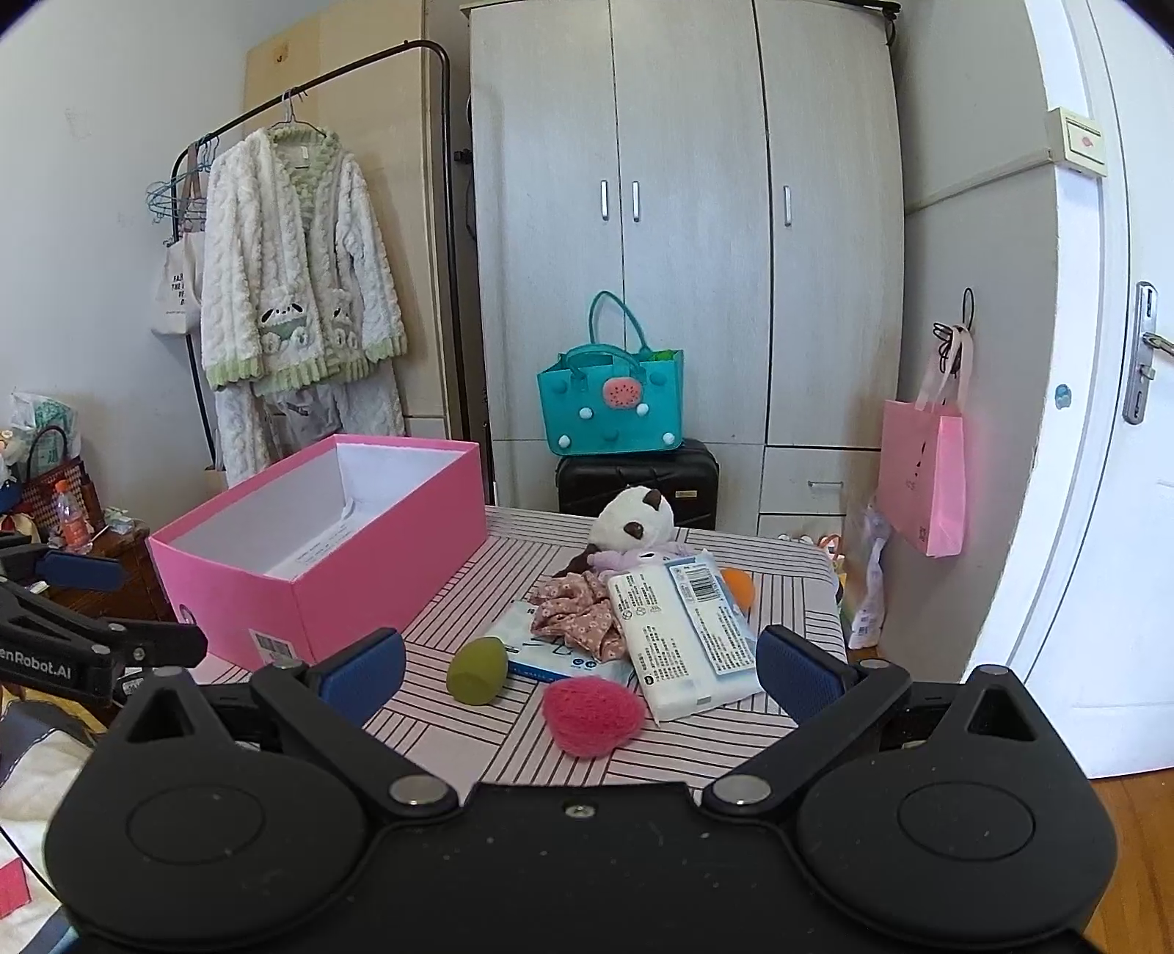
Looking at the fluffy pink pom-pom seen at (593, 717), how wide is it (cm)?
That'd be about 6.2 cm.
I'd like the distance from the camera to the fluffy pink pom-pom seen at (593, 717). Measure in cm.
Estimated at 31.5 cm.
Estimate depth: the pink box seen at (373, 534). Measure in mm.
395 mm, roughly.
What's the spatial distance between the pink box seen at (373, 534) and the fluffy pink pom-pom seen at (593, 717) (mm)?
I'd say 211 mm.
